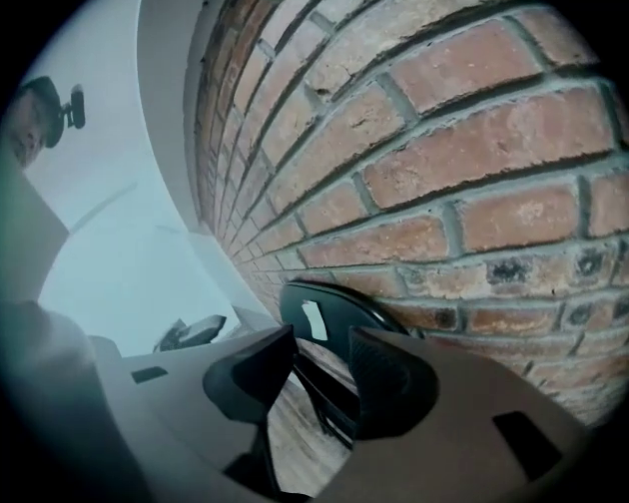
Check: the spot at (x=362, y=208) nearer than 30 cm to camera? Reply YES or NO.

YES

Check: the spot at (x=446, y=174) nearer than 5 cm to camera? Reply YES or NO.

NO

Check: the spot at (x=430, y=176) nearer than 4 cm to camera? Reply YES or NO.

NO

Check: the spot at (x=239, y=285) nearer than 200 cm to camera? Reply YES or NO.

YES

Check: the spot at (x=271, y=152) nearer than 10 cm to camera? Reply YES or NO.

NO

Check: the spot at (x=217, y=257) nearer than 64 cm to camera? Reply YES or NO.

NO

